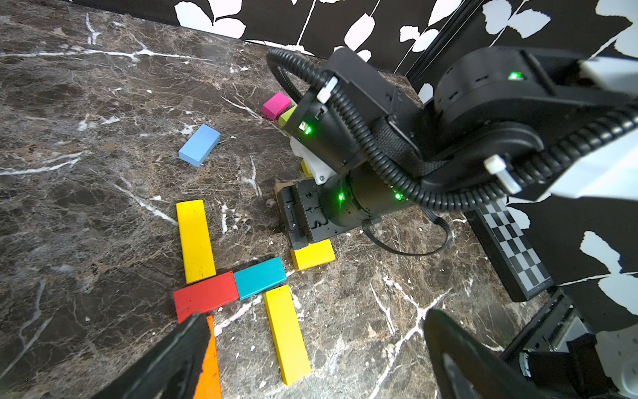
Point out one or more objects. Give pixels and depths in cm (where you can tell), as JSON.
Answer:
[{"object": "orange block", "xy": [209, 366]}, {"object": "tabletop", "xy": [86, 173], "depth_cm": 25.6}, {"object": "red block", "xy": [205, 295], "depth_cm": 23.7}, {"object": "long yellow block", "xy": [195, 241], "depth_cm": 25.8}, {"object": "short yellow block", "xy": [312, 255], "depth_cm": 30.8}]

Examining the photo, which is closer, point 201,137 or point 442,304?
point 201,137

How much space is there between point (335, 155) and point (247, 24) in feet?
1.659

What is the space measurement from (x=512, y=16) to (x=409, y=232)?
62.9 centimetres

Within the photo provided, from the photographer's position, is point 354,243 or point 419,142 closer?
point 419,142

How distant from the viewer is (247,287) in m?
0.257

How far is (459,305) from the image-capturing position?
402 millimetres

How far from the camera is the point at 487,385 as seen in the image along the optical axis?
62 mm

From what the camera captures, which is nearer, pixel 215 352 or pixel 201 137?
pixel 215 352

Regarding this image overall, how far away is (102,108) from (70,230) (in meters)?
0.161

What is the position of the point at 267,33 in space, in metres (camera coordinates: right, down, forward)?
(-0.110, -0.362, 0.541)

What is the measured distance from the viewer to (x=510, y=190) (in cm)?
11.7

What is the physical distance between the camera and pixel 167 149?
31.0 centimetres

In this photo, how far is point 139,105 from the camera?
0.322 m

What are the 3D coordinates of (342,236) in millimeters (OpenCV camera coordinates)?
(47, 65, 361)

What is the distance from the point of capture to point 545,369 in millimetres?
359

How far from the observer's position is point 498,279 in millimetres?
482

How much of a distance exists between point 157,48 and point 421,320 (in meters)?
0.608
